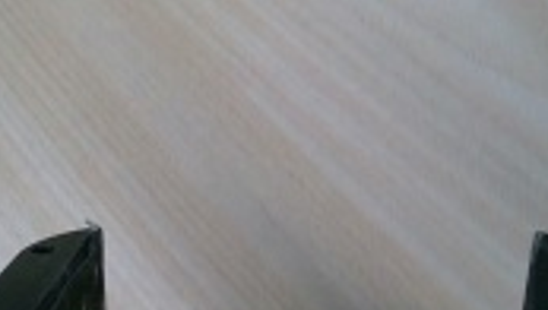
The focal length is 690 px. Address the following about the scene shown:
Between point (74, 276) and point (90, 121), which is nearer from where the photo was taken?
point (74, 276)

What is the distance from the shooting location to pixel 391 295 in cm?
14.1

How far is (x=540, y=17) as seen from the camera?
0.507 feet

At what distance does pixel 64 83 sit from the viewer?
0.542 feet

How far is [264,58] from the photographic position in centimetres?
16.0

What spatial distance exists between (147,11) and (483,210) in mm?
90

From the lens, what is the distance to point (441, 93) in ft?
0.50

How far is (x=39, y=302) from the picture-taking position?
0.07m

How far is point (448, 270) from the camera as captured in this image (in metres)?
0.14

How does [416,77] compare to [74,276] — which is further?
[416,77]

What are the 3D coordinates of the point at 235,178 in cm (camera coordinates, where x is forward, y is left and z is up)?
(15.3, 0.9, -0.6)

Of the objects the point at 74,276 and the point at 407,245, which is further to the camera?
the point at 407,245

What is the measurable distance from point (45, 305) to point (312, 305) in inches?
3.04

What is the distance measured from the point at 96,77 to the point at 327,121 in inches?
2.21

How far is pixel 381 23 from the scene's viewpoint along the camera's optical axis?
0.16 m

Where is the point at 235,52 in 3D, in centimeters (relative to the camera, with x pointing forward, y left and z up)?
(16.2, 0.9, 2.3)

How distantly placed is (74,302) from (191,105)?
0.08 m

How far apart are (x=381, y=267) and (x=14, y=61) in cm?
10.1

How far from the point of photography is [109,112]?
161mm

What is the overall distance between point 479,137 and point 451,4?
0.103 ft

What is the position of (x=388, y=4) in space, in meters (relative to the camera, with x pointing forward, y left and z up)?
(0.160, -0.025, 0.033)
